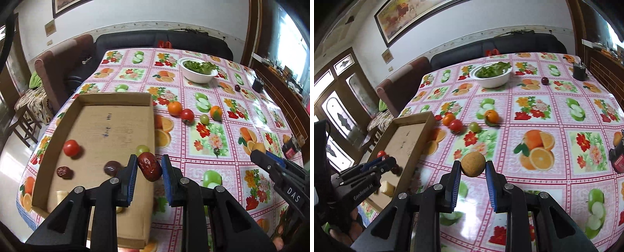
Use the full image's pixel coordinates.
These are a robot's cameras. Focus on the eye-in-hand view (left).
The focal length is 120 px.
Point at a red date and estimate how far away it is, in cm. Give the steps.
Pixel: (149, 169)
Endpoints: (142, 152), (157, 180)
Apparent size = sqrt((157 - 142)**2 + (180 - 152)**2) = 32 px
Actual size ~ 3.1 cm
Distance = focal length * actual size / apparent size = 120 * 3.1 / 32 = 11.6 cm
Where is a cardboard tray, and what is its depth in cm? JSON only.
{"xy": [114, 120], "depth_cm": 26.5}
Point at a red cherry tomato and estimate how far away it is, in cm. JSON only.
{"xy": [71, 147], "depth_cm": 18.6}
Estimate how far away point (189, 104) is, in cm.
31.0
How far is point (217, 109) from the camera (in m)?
0.255
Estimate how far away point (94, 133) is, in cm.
23.9
